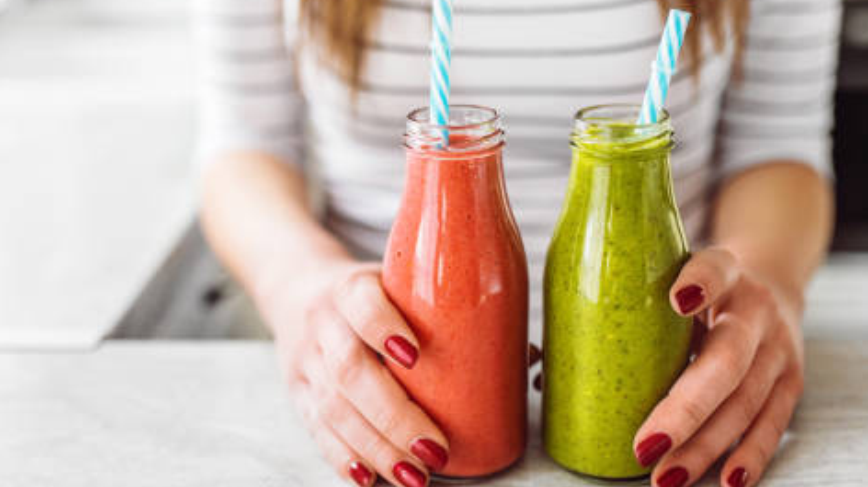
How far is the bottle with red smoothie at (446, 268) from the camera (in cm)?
49.8
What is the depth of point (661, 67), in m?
0.45
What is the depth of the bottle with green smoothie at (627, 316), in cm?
49.3
